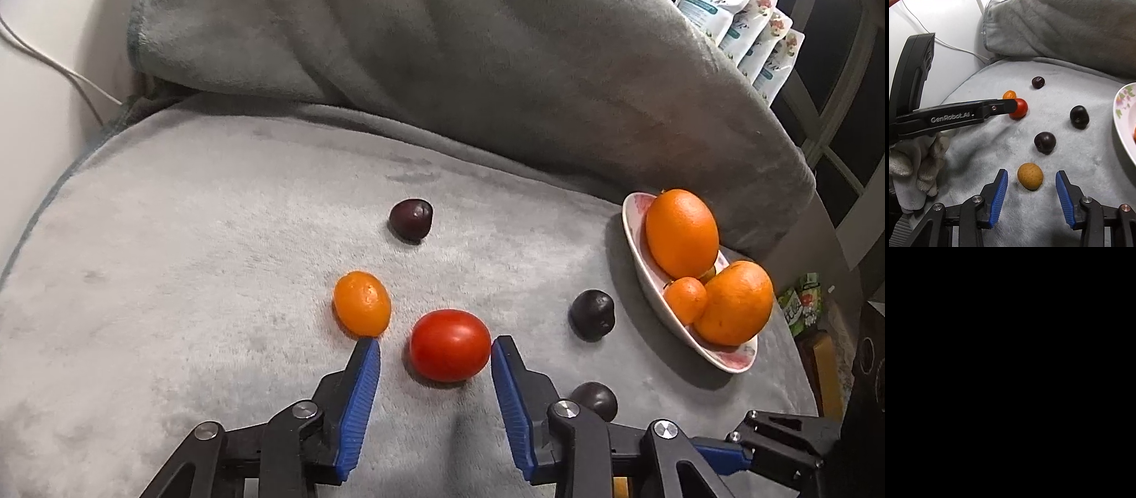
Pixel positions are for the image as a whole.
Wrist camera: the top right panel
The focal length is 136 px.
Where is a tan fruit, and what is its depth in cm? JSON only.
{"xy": [1029, 179], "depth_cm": 12.5}
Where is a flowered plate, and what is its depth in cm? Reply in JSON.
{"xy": [1124, 109], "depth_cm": 13.7}
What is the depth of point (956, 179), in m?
0.160
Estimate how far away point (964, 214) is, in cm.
6.0
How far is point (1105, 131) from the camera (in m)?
0.152
